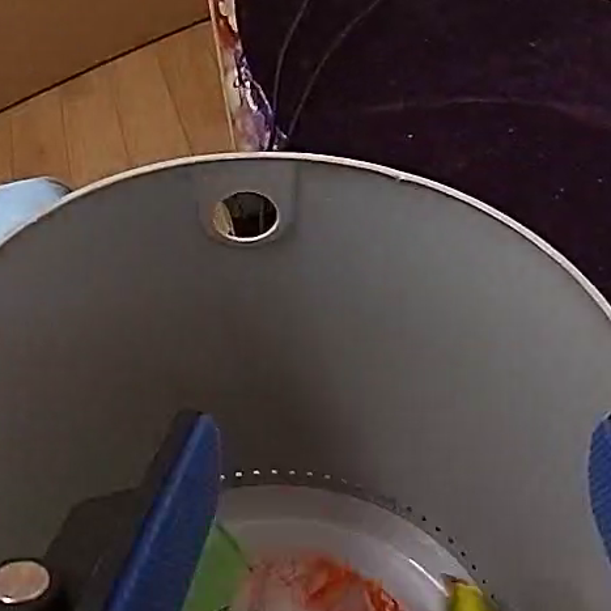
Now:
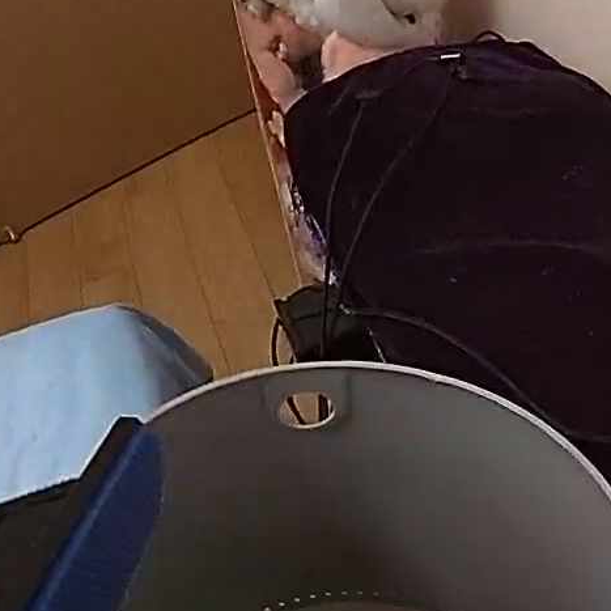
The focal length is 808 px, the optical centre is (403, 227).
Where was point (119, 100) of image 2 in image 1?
[66, 1]
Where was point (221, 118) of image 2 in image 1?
[170, 26]
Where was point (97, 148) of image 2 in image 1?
[40, 50]
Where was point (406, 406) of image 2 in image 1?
[364, 215]
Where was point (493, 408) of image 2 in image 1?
[465, 212]
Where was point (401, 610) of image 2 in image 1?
[335, 494]
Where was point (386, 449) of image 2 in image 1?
[333, 273]
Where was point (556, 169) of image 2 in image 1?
[523, 38]
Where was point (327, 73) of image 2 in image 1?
out of view
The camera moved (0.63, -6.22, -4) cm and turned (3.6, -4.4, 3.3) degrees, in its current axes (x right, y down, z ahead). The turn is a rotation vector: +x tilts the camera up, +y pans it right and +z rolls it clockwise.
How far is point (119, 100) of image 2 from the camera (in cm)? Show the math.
Match in image 1: (66, 1)
Lens distortion: too large to triangulate
Depth by eye: about 175.4 cm
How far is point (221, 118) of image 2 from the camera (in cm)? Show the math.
Match in image 1: (170, 26)
Lens distortion: too large to triangulate
Depth by eye: about 195.3 cm
